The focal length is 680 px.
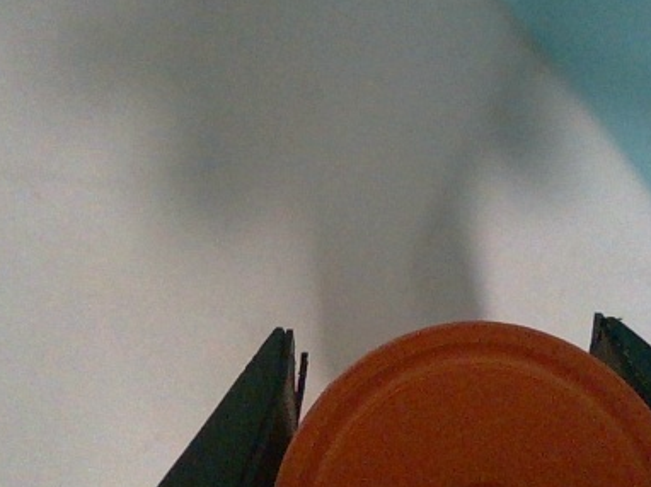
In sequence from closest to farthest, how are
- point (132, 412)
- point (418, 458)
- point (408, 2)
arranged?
1. point (418, 458)
2. point (132, 412)
3. point (408, 2)

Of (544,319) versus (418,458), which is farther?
(544,319)

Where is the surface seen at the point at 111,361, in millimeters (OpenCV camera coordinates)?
(-55, 30, 182)

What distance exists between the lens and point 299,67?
201 millimetres

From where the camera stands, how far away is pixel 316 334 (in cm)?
18.6

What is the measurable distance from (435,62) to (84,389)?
0.134m

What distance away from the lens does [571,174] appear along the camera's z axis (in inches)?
7.63

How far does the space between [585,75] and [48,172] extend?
0.152 metres

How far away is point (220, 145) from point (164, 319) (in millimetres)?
51

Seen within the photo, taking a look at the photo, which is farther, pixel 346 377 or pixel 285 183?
pixel 285 183

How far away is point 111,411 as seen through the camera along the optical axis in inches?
7.04

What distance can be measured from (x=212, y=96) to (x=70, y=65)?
4.2 centimetres

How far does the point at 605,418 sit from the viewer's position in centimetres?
7.4

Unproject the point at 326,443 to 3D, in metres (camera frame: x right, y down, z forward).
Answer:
(0.000, 0.022, 0.076)

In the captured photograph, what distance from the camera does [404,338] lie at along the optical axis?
7.9 centimetres

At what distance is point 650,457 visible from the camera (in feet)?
0.240

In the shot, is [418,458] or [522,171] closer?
[418,458]

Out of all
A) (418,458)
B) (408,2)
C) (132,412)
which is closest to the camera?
(418,458)

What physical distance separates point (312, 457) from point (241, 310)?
0.113m

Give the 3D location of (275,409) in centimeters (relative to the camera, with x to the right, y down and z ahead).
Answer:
(-0.6, 1.9, 8.0)

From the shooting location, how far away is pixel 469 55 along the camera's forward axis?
0.662ft

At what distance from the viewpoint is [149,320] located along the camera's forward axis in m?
0.184

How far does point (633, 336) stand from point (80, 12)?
0.181 m
